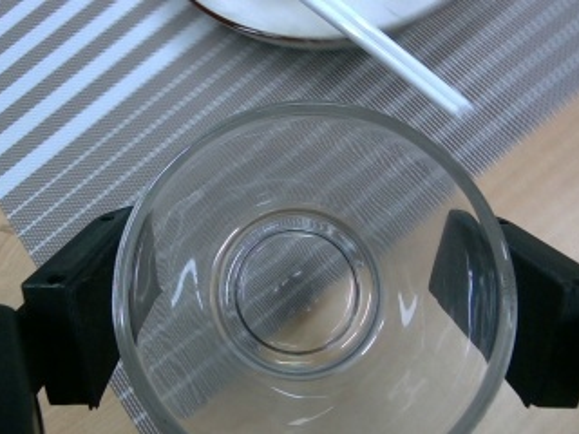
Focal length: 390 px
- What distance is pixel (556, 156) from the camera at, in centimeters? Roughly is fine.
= 19
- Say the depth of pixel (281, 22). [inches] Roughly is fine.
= 8
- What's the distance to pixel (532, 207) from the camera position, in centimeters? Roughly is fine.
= 19
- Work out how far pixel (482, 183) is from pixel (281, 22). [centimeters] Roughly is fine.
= 13
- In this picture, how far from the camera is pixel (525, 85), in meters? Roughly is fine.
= 0.20
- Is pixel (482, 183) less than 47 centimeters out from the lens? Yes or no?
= yes
